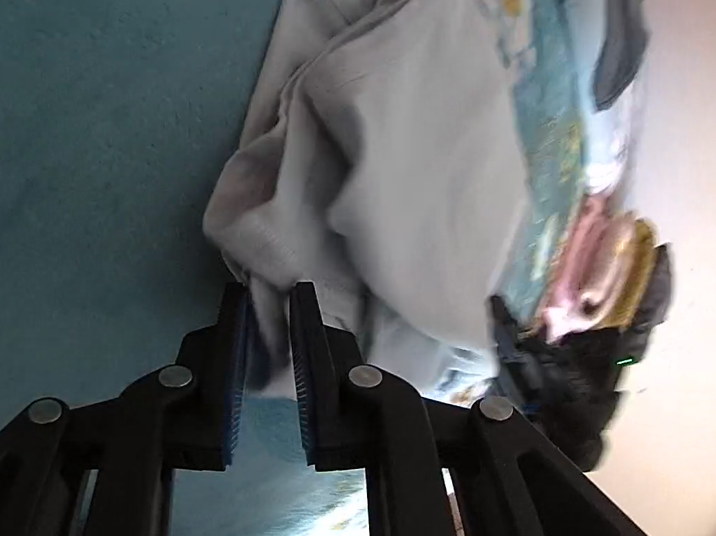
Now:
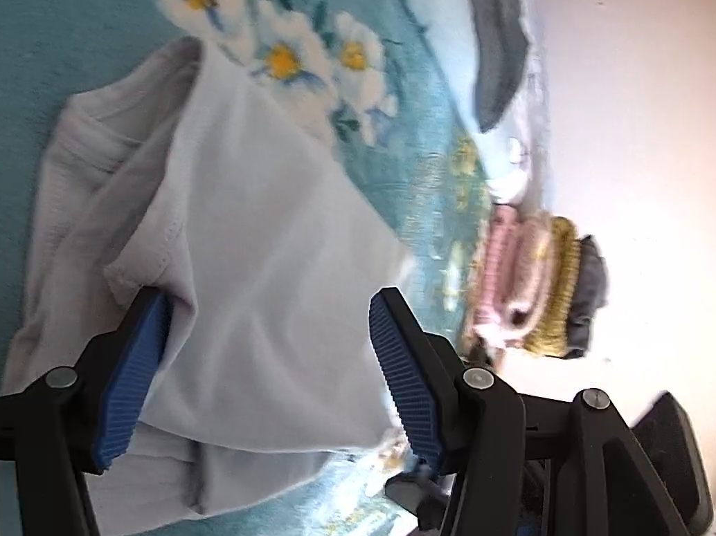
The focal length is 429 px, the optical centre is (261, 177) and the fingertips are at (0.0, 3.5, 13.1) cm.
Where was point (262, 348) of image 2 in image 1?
[440, 232]
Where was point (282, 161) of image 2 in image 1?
[479, 65]
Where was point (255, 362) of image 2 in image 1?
[433, 242]
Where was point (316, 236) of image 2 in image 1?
[485, 147]
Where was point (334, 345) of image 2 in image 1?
[482, 250]
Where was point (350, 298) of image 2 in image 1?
[496, 218]
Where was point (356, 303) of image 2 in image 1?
[499, 225]
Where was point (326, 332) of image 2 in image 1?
[479, 240]
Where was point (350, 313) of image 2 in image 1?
[493, 232]
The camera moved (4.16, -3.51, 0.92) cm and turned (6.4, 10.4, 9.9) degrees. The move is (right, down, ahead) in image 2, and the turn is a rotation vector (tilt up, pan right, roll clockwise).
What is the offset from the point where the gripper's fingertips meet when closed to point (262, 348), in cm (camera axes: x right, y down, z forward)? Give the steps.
Same point in image 1: (440, 232)
Lens distortion: too large to triangulate
Depth ≈ 15.6 cm
Right of the camera ≈ 0.1 cm
Down from the camera ≈ 6.6 cm
Offset = (right, down, depth) - fingertips = (0.1, 6.6, 15.6) - (0.0, 3.5, 13.1) = (0.1, 3.1, 2.5) cm
Between the fingers? no
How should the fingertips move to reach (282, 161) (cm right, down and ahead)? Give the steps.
Same point in image 1: (479, 65)
Lens distortion: too large to triangulate
Depth ≈ 17.2 cm
Right of the camera = (x - centre x) × depth / focal length = (282 - 261) × 17.2 / 429 = 0.8 cm
Down from the camera = (y - centre y) × depth / focal length = (161 - 177) × 17.2 / 429 = -0.6 cm
Offset = (right, down, depth) - fingertips = (0.8, -0.6, 17.2) - (0.0, 3.5, 13.1) = (0.8, -4.1, 4.1) cm
Between the fingers? no
